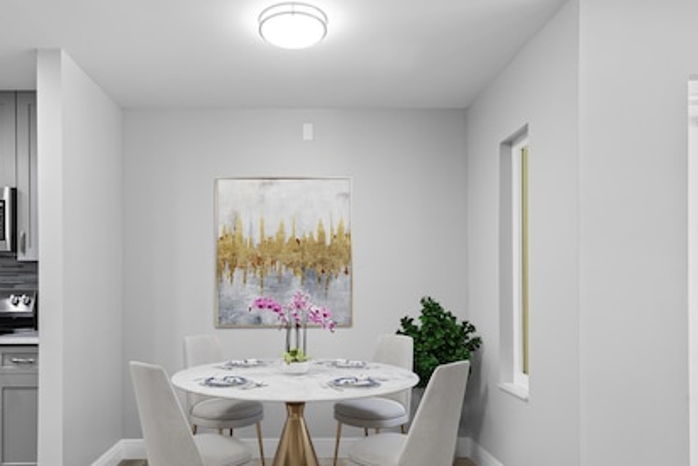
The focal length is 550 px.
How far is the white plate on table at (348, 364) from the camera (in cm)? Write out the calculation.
Endpoints: (330, 363), (366, 365)
Actual size ≈ 20.0 cm
Size in the image = √((366 - 330)² + (365 - 363)²) = 36 px
Depth = focal length × actual size / size in the image = 550 × 20.0 / 36 = 305.6 cm
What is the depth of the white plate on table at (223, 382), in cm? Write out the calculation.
Endpoints: (203, 382), (250, 382)
Actual size ≈ 21.5 cm
Size in the image = 250 - 203 = 47 px
Depth = focal length × actual size / size in the image = 550 × 21.5 / 47 = 251.6 cm
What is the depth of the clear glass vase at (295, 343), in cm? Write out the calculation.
Endpoints: (295, 321), (296, 364)
Actual size ≈ 21.5 cm
Size in the image = √((296 - 295)² + (364 - 321)²) = 43 px
Depth = focal length × actual size / size in the image = 550 × 21.5 / 43 = 275.0 cm
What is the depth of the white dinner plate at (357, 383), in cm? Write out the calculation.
Endpoints: (328, 383), (379, 382)
Actual size ≈ 23.1 cm
Size in the image = √((379 - 328)² + (383 - 382)²) = 51 px
Depth = focal length × actual size / size in the image = 550 × 23.1 / 51 = 249.1 cm
